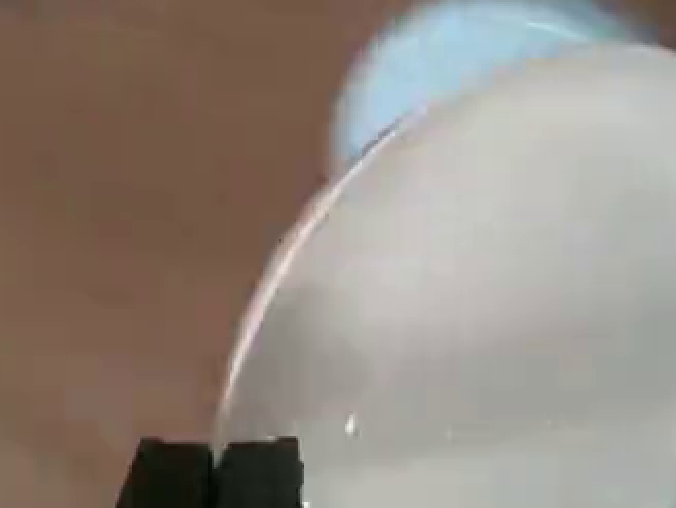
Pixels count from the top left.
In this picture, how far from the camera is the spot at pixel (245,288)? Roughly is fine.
Around 53cm.
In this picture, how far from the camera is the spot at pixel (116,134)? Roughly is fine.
Around 52cm.
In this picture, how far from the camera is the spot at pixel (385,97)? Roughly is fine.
Around 39cm.
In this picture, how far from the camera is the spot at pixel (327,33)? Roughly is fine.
Around 43cm.
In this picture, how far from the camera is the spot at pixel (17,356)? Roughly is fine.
Around 68cm.
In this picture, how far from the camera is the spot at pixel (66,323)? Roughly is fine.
Around 63cm.
